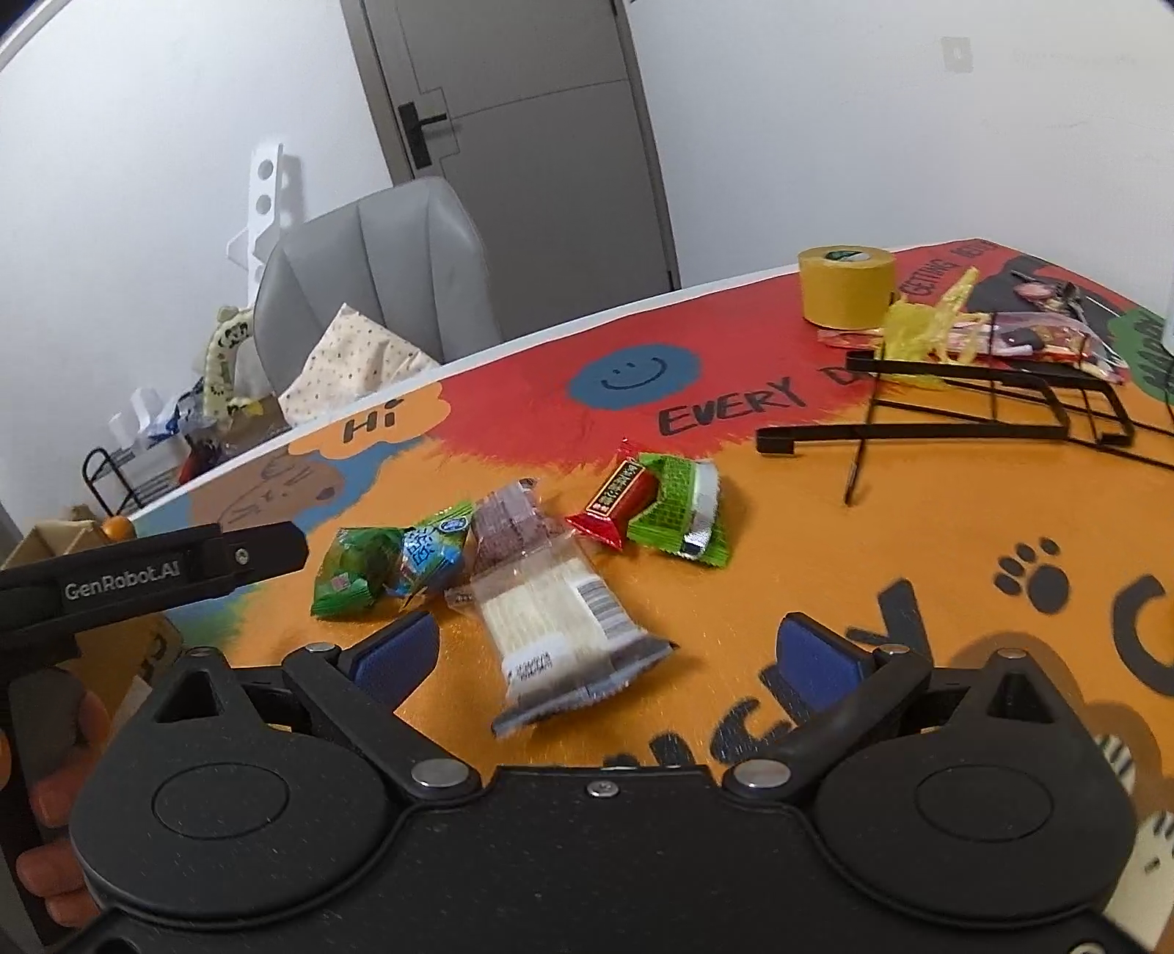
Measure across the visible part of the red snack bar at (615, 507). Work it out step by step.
Actual span ≈ 4.2 cm
Edges: (591, 536), (648, 470)
Span in pixels = √((648 − 591)² + (536 − 470)²) = 87 px
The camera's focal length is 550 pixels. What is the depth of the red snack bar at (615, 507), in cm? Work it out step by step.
Depth = focal length × actual span ÷ span in pixels = 550 × 4.2 ÷ 87 = 26.6 cm
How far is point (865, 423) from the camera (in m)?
0.266
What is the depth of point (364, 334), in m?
0.866
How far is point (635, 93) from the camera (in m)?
1.479
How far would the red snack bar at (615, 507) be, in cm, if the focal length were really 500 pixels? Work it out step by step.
Depth = focal length × actual span ÷ span in pixels = 500 × 4.2 ÷ 87 = 24.1 cm
